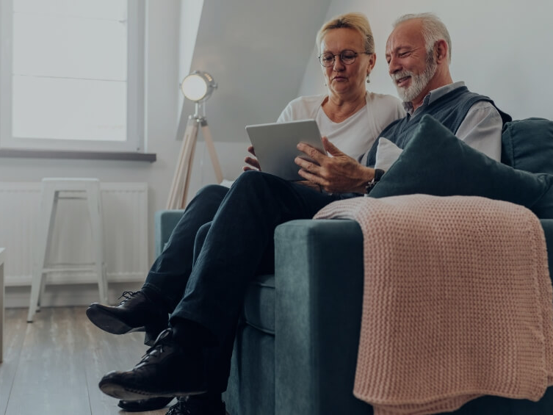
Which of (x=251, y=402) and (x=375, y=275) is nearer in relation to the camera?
(x=375, y=275)

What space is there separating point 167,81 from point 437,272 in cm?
308

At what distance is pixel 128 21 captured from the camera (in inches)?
155

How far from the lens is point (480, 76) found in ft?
7.27

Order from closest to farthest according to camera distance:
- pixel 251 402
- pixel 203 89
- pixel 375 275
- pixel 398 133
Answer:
pixel 375 275 → pixel 251 402 → pixel 398 133 → pixel 203 89

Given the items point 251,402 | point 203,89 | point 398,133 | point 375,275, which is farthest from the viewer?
point 203,89

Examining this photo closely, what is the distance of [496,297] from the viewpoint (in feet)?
3.87

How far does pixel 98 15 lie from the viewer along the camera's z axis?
3.90 metres

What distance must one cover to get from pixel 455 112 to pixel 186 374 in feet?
3.41

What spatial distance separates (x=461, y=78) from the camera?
7.70 ft

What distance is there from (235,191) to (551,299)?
74 centimetres

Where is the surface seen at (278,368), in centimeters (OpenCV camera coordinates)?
(0, 32, 126)

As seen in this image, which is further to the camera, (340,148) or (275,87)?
(275,87)

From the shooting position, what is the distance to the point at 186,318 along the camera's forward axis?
4.40ft

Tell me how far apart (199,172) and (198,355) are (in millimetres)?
2660

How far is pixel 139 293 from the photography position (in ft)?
5.52

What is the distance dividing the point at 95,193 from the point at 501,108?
2.25 metres

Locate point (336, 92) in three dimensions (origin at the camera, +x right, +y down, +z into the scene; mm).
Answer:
(228, -434, 2369)

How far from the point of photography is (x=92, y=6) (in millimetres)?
3880

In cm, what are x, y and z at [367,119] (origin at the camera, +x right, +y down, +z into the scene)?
(33, -32, 229)

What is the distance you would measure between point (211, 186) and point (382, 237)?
95cm

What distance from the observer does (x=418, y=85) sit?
2036mm

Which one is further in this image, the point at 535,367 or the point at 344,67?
the point at 344,67
